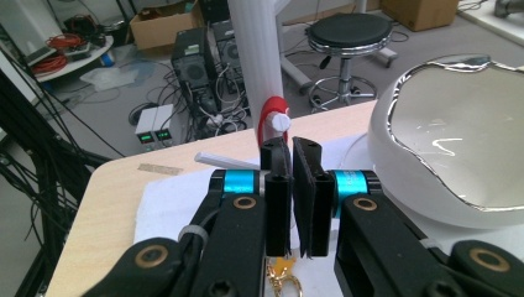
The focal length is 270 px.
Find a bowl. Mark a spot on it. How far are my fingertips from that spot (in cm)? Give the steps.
Where the fingertips would meet: pixel (284, 166), depth ≈ 11.4 cm
Bowl: pixel (446, 139), depth ≈ 24.4 cm
Ahead = object depth - fingertip depth = 24.4 - 11.4 = 13.0 cm
Right of the fingertips ≈ 16.0 cm
Down from the fingertips ≈ -1.6 cm
Distance = sqrt(ahead^2 + right^2 + down^2) = sqrt(13.0^2 + 16.0^2 + (-1.6)^2) = 20.7 cm
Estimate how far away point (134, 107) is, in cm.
179.4
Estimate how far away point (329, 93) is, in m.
1.49
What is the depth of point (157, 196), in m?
0.30
